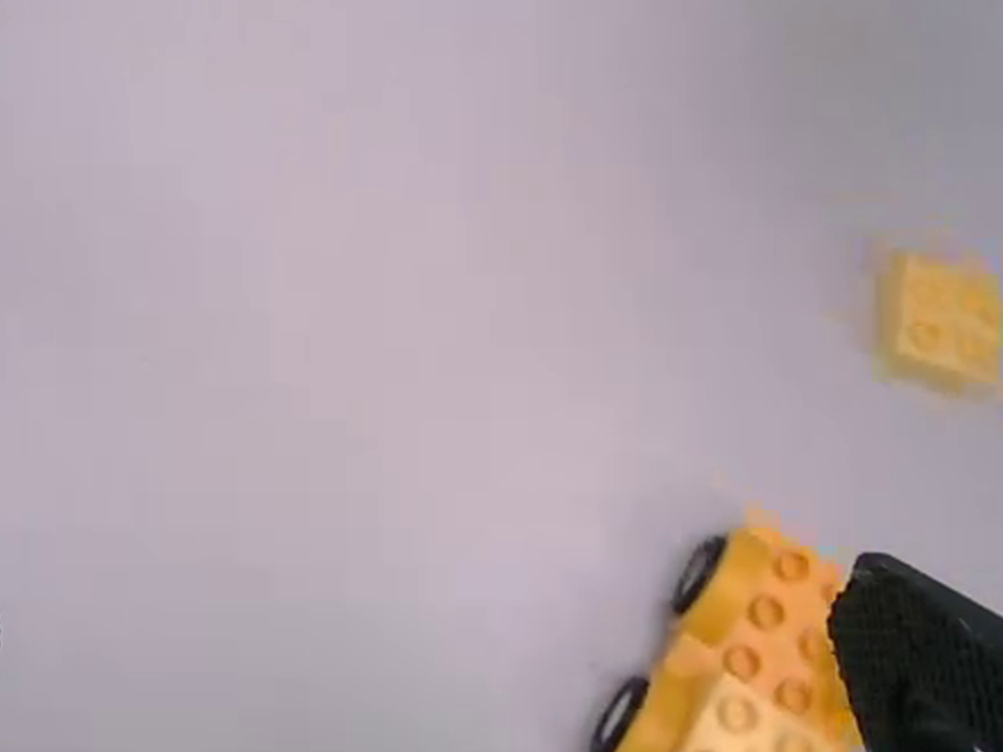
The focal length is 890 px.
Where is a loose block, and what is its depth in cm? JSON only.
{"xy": [947, 320], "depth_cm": 29.1}
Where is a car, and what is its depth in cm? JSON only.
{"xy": [746, 660], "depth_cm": 24.7}
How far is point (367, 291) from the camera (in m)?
0.321
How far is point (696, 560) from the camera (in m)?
0.272
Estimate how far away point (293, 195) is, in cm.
33.9
